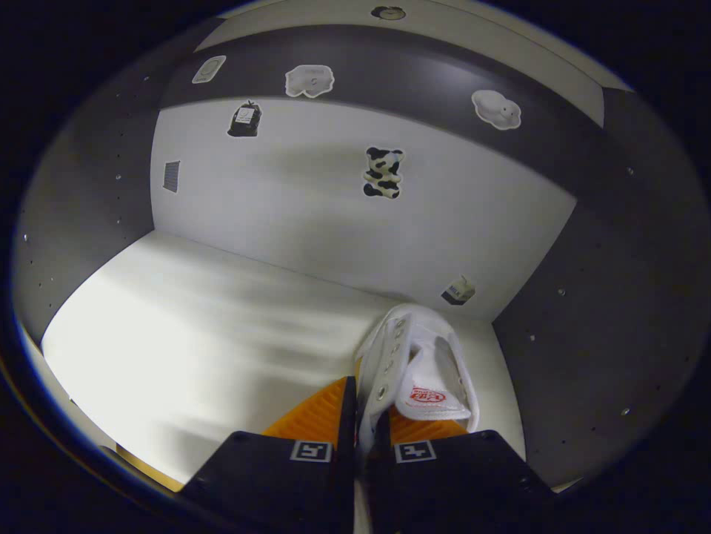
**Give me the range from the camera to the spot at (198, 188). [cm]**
It's about 21.4cm away.

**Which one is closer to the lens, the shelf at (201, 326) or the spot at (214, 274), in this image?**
Going with the shelf at (201, 326).

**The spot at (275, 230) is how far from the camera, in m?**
I'd estimate 0.236m.

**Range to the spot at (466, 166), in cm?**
Maybe 17.6cm.

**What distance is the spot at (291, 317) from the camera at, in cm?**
Roughly 20.7cm from the viewpoint.

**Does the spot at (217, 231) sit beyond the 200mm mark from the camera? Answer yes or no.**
Yes

